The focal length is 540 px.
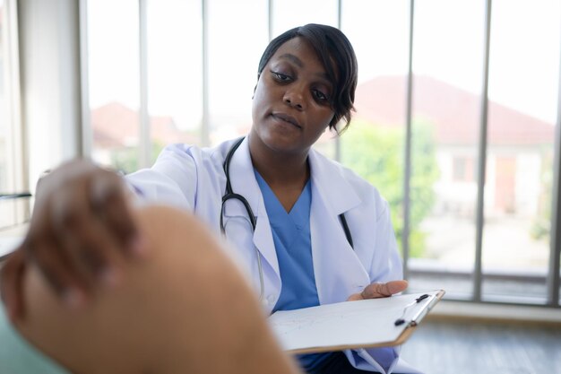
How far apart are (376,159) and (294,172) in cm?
174

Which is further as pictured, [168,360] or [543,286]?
[543,286]

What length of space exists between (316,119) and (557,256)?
2.09 meters

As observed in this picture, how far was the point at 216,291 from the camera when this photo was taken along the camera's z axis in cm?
35

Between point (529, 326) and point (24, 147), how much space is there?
2.76 m

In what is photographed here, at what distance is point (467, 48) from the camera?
8.76ft

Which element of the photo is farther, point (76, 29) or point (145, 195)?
point (76, 29)

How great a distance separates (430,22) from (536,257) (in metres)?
1.33

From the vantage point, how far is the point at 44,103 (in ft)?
9.44

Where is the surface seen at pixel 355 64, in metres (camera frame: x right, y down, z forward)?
(0.16, -0.26, 1.13)

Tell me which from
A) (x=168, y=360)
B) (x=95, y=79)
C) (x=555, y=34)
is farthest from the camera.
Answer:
(x=95, y=79)

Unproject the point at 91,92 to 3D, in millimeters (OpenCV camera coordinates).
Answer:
(-1092, -545, 3107)

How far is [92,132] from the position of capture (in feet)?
10.4

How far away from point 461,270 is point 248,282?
273 cm

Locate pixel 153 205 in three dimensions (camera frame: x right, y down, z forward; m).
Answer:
(-0.09, 0.01, 0.39)

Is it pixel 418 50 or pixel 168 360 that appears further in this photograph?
pixel 418 50

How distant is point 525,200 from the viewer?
109 inches

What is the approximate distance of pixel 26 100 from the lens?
2867mm

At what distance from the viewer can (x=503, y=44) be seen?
2.63 m

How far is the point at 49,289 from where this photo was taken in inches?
13.2

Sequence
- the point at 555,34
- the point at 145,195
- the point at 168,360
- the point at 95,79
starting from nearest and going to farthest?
the point at 168,360 < the point at 145,195 < the point at 555,34 < the point at 95,79

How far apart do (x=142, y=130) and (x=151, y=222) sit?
2.77m

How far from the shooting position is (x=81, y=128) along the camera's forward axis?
10.2 ft
